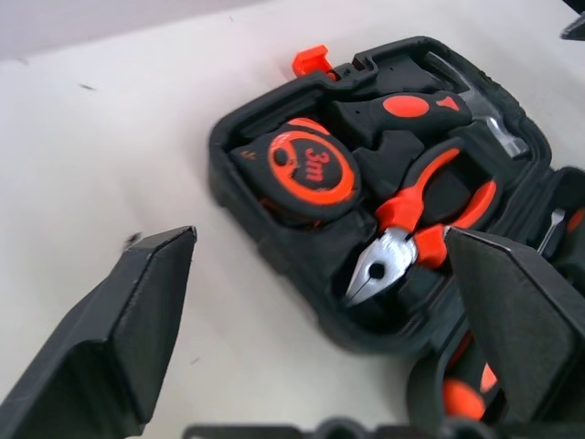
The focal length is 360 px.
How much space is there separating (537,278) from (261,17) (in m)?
0.265

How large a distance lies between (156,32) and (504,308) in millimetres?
242

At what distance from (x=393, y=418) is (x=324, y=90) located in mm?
180

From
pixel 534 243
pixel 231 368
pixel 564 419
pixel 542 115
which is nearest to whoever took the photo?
pixel 564 419

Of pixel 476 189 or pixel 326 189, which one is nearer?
pixel 326 189

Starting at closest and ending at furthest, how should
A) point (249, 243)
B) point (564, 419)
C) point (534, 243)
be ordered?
point (564, 419) → point (249, 243) → point (534, 243)

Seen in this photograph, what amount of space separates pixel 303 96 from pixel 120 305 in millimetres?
179

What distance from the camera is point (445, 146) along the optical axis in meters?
0.231

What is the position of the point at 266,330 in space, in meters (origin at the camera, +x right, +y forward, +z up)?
(-0.012, 0.162, -0.049)

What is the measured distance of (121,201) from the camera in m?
0.167

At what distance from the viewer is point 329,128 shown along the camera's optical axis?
22.3 cm

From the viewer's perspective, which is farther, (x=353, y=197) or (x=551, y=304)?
(x=353, y=197)

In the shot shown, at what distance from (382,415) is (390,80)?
0.207 meters

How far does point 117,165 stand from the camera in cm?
17.5

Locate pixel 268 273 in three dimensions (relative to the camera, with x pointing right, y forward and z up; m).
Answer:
(-0.012, 0.176, -0.025)

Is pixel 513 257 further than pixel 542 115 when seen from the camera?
No

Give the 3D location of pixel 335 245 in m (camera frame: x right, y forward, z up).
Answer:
(0.020, 0.171, -0.011)

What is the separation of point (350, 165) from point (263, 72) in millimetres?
96

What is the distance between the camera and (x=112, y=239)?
0.522 ft

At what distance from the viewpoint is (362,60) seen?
246mm

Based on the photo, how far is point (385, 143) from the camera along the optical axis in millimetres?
215

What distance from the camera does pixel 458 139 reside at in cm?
24.2

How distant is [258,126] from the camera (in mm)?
193
